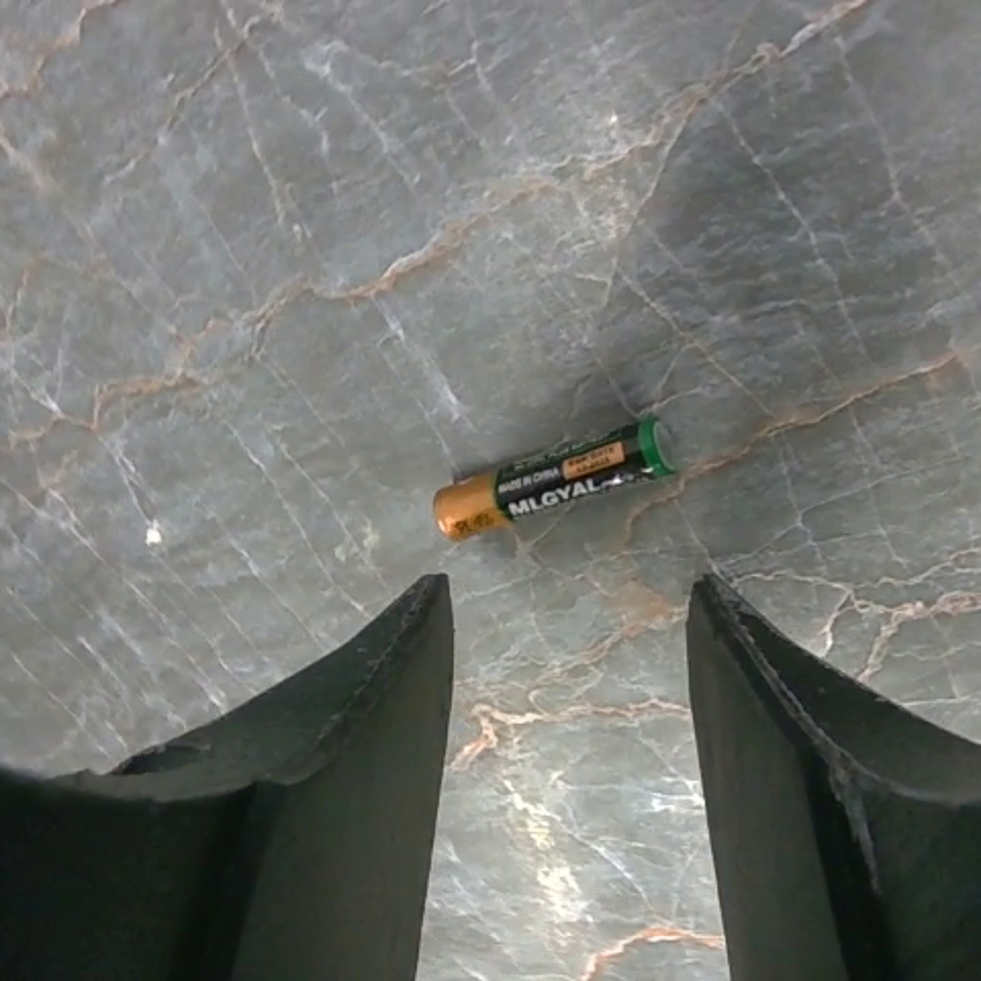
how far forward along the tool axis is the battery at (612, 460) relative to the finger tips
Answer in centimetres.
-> 1.1 cm
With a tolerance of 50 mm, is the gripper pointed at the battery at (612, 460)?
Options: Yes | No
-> Yes
